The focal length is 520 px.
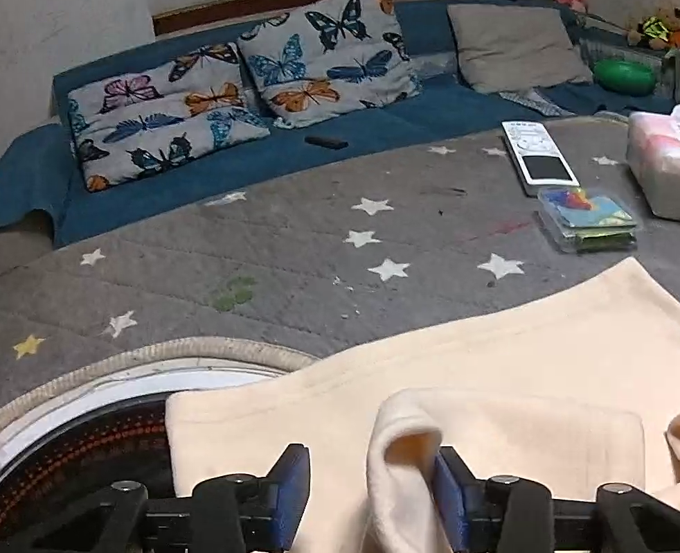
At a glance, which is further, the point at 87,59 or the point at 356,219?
the point at 87,59

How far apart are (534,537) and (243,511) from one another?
0.178 ft

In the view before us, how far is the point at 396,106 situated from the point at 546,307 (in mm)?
1643

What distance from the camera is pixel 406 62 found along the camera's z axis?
1.852 meters

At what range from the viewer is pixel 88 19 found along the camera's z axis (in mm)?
1570

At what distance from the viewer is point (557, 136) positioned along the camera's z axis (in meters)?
0.508

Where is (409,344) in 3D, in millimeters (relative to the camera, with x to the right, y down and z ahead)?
(35, 34, 256)

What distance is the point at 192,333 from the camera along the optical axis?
0.296 m

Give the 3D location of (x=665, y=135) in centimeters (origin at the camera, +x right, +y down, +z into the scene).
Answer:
(26.7, -12.5, 35.7)

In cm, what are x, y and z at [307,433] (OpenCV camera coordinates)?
(-1.5, 6.9, 22.2)

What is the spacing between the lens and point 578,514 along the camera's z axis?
86mm

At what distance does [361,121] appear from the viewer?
164.5cm

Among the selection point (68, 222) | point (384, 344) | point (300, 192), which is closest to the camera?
point (384, 344)

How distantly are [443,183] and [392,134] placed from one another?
116.7cm

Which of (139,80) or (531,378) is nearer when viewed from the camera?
(531,378)

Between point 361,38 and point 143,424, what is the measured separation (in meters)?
1.804

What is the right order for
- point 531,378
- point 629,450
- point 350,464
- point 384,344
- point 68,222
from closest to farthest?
point 629,450 < point 350,464 < point 531,378 < point 384,344 < point 68,222

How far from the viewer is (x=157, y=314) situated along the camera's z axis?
31.6 cm

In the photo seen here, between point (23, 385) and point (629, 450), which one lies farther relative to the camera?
point (23, 385)

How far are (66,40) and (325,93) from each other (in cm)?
99.7

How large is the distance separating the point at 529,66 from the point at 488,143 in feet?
5.722

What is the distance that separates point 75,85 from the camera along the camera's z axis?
1553mm

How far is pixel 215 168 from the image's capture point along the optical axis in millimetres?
1430
